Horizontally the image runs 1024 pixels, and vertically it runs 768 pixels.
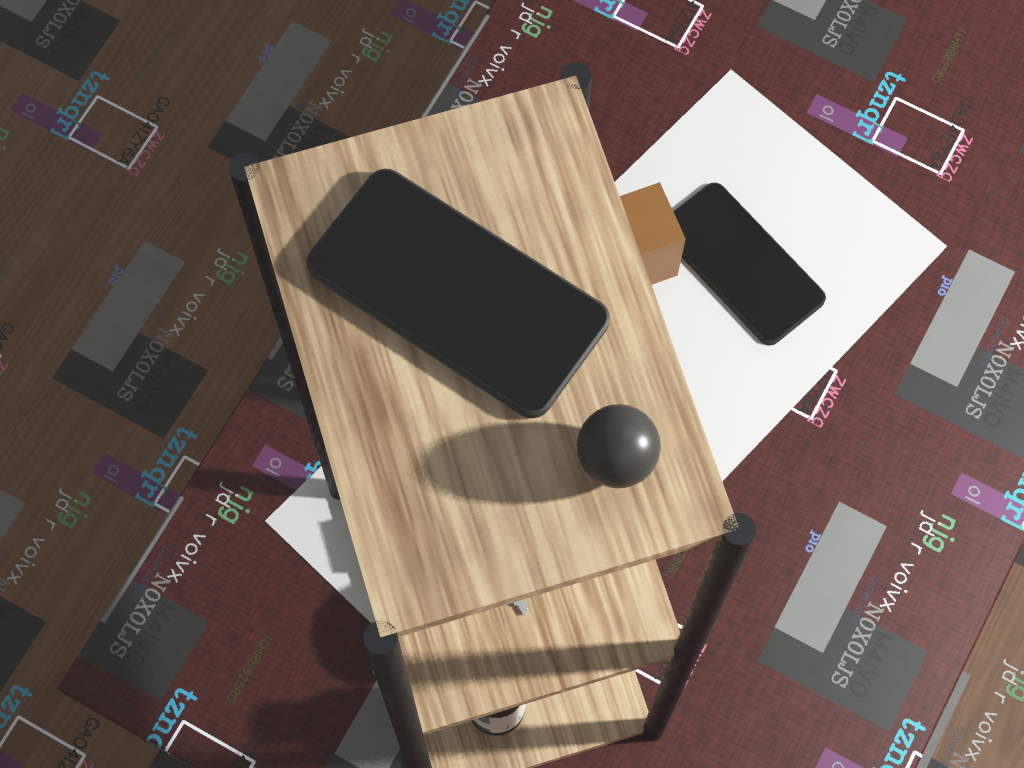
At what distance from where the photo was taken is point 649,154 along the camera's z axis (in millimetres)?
1750

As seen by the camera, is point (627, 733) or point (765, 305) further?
point (765, 305)

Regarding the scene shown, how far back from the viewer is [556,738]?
1560 mm

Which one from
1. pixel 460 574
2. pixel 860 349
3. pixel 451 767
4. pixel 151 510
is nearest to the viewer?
pixel 460 574

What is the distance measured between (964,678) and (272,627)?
111.2 cm

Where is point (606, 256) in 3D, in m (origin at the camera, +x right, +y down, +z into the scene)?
(0.051, -0.069, 1.033)

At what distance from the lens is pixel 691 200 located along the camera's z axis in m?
1.726

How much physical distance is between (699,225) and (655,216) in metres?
0.089

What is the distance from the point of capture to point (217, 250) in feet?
8.488

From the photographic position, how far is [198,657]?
1596mm

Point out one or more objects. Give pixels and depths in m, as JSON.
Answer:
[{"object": "phone", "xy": [746, 265], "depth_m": 1.704}]

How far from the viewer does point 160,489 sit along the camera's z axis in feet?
8.119

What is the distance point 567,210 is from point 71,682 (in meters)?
0.756

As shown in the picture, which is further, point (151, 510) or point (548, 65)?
point (151, 510)

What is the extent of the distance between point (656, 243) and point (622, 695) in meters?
0.381

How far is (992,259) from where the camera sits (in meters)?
1.717

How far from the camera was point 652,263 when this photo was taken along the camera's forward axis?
1.658 meters

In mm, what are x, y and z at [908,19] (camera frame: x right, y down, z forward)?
(372, -342, 1799)
